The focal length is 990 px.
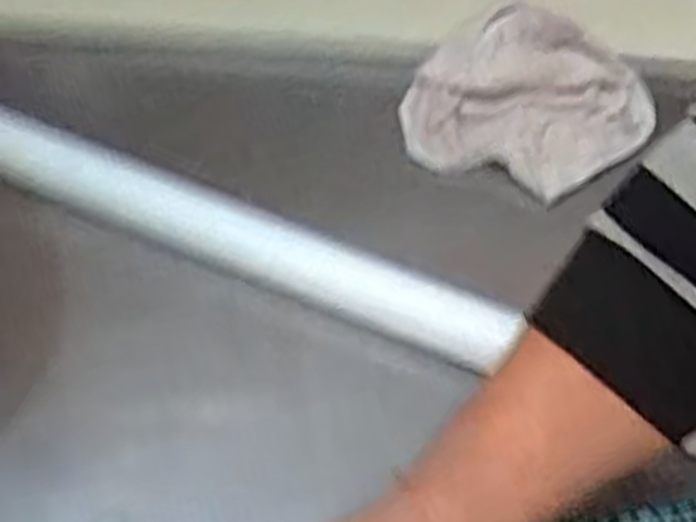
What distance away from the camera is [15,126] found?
0.56m

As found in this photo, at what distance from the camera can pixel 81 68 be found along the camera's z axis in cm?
65.7

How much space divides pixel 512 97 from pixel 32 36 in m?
0.31

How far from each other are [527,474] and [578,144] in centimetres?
28.6

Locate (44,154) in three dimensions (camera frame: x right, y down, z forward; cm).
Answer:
(-16.7, -5.8, 54.6)

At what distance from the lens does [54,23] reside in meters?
0.65

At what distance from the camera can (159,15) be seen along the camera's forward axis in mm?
668

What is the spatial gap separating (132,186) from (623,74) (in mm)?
310

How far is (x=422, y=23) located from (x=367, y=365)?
271 millimetres

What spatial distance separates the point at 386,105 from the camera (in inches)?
26.70

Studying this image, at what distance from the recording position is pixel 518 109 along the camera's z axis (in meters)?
0.61

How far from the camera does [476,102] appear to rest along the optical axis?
609mm

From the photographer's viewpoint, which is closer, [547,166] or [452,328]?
[452,328]

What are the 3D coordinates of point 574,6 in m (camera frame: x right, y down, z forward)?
(0.162, -0.182, 0.713)

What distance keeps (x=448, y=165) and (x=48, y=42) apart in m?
0.28

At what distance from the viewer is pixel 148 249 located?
0.55 m

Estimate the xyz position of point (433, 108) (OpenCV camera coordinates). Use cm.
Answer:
(5.2, -9.4, 61.1)

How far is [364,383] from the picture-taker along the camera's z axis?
1.714 ft

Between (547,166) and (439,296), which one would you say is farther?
(547,166)

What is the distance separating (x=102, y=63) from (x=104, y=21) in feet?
0.12
